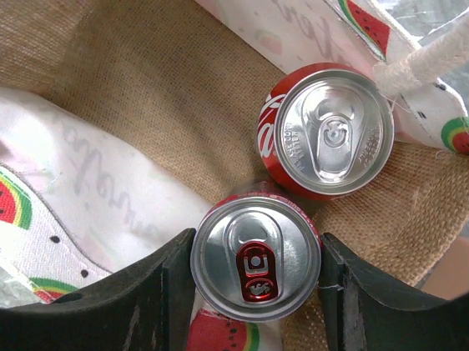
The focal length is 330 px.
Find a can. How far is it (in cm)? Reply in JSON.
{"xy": [325, 127], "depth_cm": 14.0}
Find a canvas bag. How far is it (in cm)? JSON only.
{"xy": [106, 60], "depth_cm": 22.9}
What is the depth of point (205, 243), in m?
0.12
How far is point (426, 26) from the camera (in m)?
0.25
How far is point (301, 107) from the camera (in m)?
0.14
